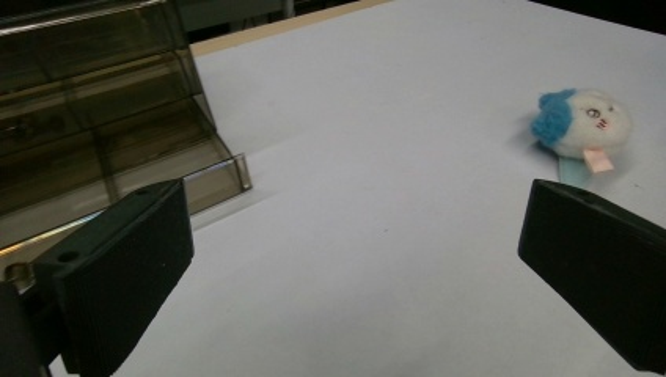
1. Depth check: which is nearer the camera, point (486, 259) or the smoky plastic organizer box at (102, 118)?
Point (486, 259)
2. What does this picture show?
Two black gripper fingers are over a white tabletop, with a smoky plastic organizer on the left and a small blue and white plush toy on the right.
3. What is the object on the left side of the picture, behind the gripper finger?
It is a see-through, smoky plastic organizer with compartments.
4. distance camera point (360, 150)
0.246 meters
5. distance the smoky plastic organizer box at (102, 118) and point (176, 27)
0.077 meters
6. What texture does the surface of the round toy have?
It looks soft and fuzzy.
